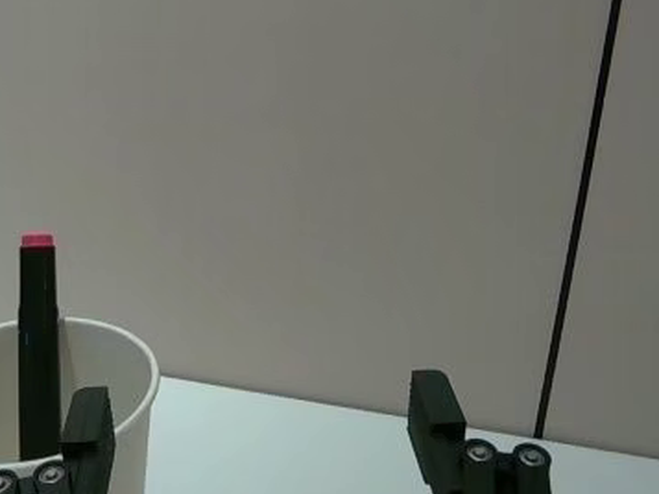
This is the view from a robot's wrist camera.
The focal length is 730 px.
**For this image, is the camera closer to pixel <65, 465> or not, when compared with pixel <650, 443>? Return a boolean.**
true

**Of the two, pixel <545, 98> and pixel <307, 443>, which one is farther back? Reply in plain English.**
Pixel <307, 443> is the more distant one.

**How far is it from pixel <650, 443> over to pixel <407, 70>? Reply in plain English.**
Approximately 23.6 cm.

**Along the viewing direction, how far away is pixel <554, 194>? Reply in plain English.**
About 35.9 cm.

**distance camera pixel <599, 362>
Reply in plain English.**
I'd estimate 39.6 cm.

